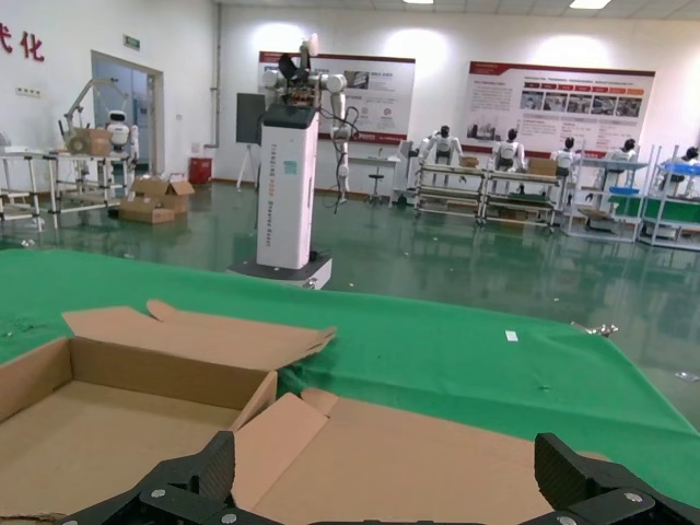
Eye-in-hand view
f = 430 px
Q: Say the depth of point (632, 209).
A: About 5.44 metres from the camera.
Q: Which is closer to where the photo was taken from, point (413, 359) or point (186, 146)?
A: Point (413, 359), it seems.
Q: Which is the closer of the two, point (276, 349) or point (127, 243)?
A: Pretty sure it's point (276, 349).
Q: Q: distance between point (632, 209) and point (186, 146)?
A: Somewhere around 6.41 metres.
